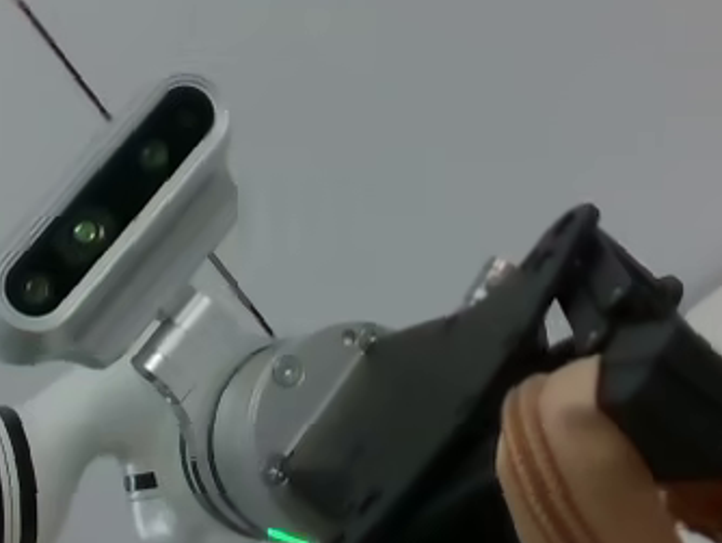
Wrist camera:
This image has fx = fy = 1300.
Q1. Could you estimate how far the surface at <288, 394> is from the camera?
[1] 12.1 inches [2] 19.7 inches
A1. [1] 12.1 inches

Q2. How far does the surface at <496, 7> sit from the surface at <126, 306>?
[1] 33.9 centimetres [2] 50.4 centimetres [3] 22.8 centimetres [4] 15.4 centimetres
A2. [2] 50.4 centimetres

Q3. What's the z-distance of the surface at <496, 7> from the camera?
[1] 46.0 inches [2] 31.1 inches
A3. [2] 31.1 inches

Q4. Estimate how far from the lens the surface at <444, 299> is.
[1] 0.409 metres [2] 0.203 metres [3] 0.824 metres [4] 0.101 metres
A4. [3] 0.824 metres

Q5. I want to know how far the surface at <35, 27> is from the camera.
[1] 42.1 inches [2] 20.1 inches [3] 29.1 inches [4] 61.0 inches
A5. [3] 29.1 inches

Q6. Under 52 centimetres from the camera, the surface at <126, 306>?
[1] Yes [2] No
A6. [1] Yes

